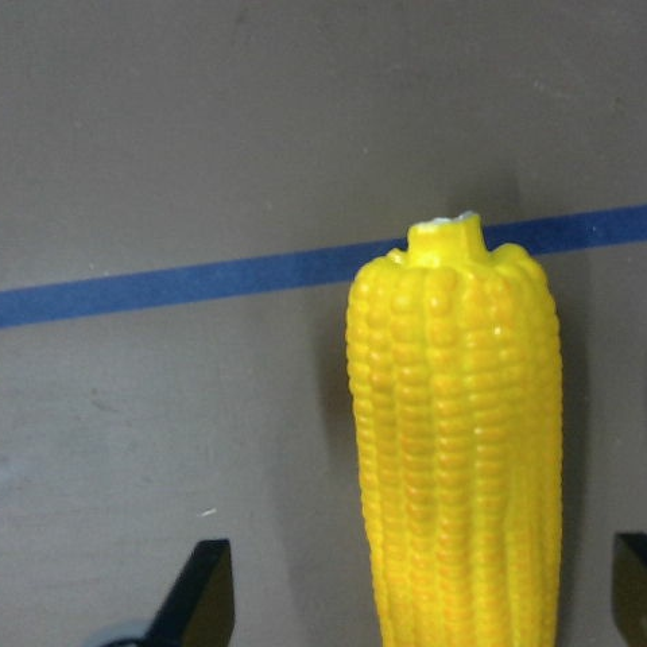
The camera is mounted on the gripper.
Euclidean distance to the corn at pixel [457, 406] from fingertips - 1.9 inches
